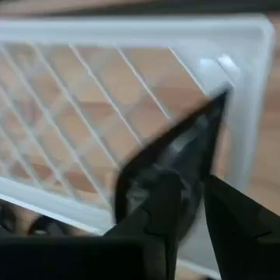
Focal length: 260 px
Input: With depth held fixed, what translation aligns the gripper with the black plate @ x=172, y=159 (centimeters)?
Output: left by 0.9 cm, up by 0.7 cm
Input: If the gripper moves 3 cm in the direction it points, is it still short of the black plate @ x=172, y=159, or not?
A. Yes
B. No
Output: B.
